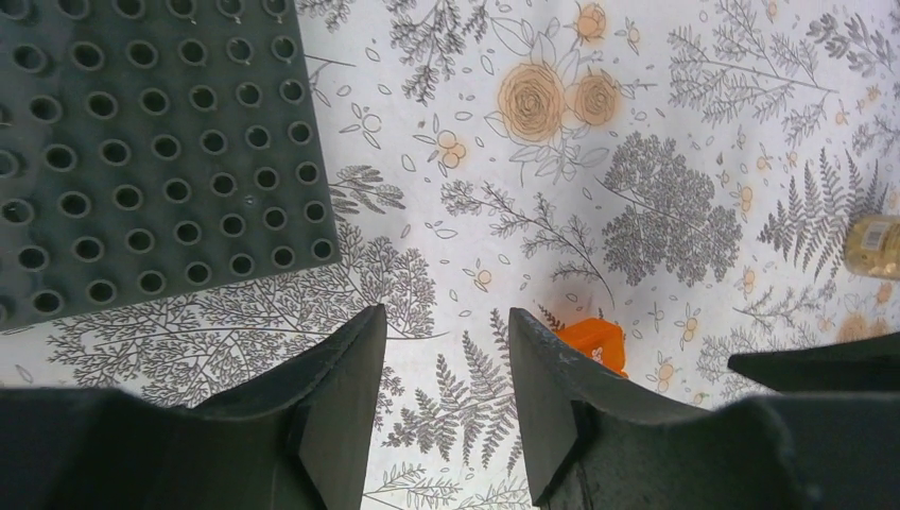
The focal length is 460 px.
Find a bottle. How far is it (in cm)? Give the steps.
Pixel: (872, 238)
Edge pixels: (872, 216), (872, 275)
Apparent size = 275 - 216 = 59 px
Actual size ≈ 4.6 cm
Depth = focal length * actual size / apparent size = 460 * 4.6 / 59 = 35.9 cm
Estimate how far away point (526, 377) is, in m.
0.116
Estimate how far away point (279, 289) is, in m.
0.201
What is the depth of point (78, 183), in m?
0.161
